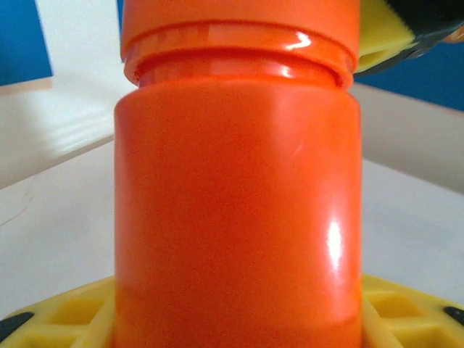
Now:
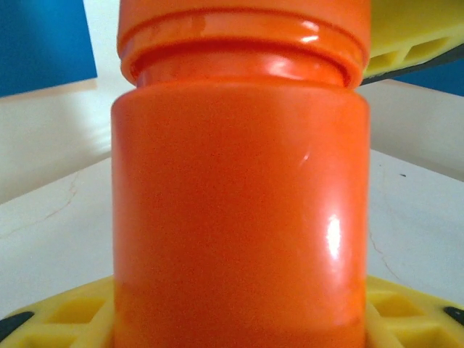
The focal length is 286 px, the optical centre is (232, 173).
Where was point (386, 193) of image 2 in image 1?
hidden
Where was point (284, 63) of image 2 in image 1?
moved
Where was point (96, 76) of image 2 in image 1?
[51, 75]
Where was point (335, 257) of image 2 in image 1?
moved
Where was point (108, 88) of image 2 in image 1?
[66, 87]
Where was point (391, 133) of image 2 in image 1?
hidden
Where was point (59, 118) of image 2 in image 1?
[11, 119]
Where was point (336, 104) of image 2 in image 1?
moved
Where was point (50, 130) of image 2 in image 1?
[1, 132]
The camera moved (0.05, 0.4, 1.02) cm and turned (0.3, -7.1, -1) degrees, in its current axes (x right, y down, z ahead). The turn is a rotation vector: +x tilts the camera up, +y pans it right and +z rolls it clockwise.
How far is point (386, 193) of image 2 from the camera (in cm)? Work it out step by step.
In image 1: hidden, so can't triangulate
Depth: about 45.9 cm
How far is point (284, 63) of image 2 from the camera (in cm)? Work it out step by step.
In image 1: it moved, so can't triangulate
Depth: about 5.2 cm
